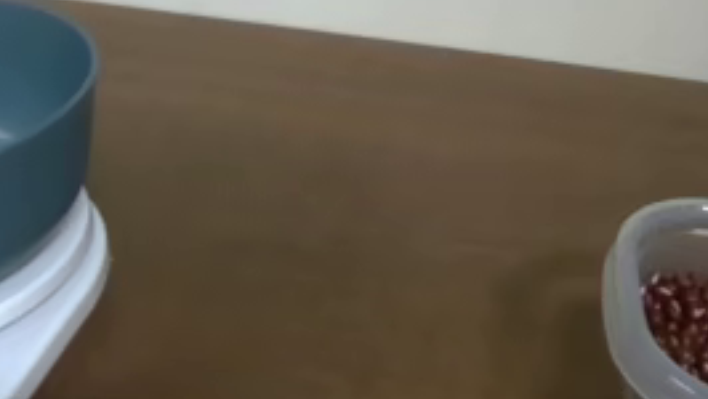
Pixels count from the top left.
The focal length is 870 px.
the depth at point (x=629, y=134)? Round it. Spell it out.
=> Fifty-two centimetres
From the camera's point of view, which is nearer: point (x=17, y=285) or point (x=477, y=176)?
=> Point (x=17, y=285)
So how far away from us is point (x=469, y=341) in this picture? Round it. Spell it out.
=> Thirty-six centimetres
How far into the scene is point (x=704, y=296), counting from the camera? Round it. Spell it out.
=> Thirty-one centimetres
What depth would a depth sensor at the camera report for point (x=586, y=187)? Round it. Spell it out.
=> Forty-seven centimetres
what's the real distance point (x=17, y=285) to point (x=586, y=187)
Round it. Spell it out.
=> Twenty-nine centimetres
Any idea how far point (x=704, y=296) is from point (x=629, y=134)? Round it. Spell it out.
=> Twenty-three centimetres
